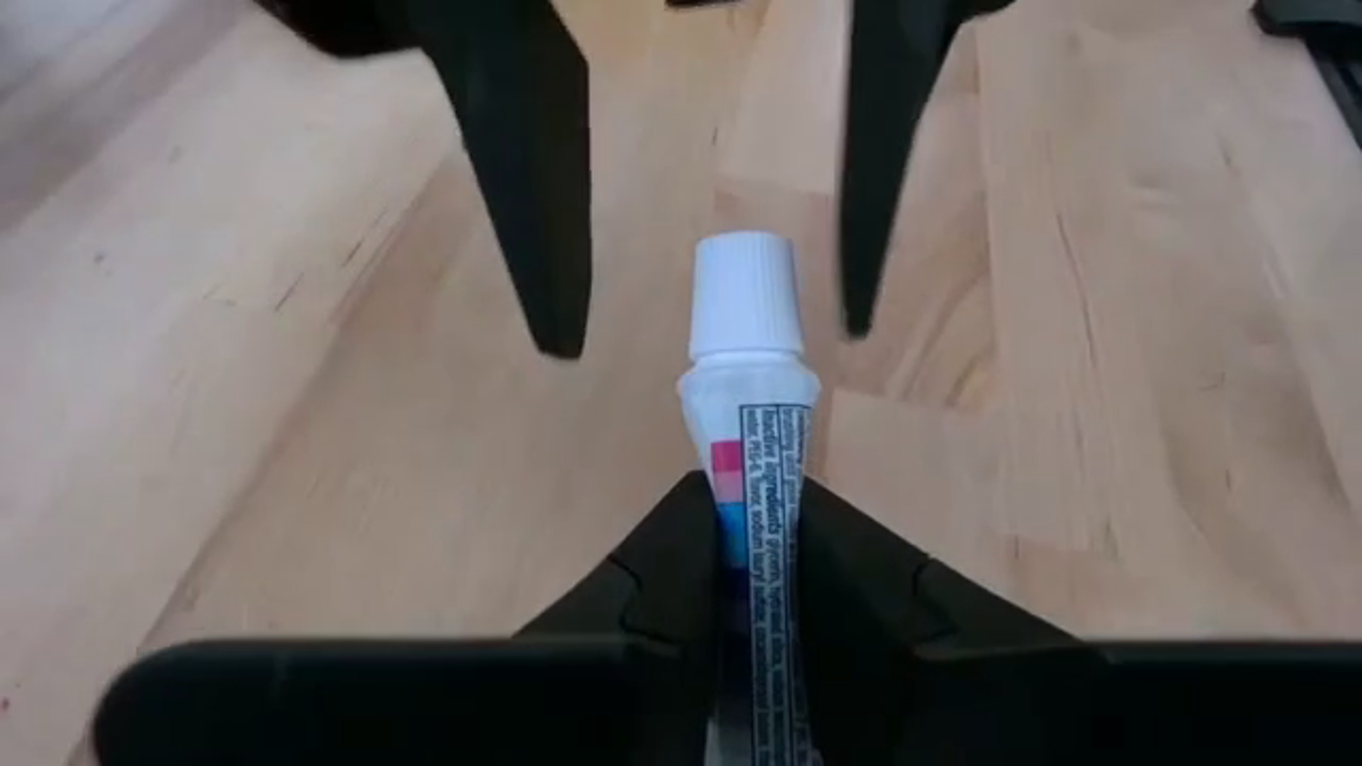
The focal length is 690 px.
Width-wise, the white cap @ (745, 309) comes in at 1.5 cm.
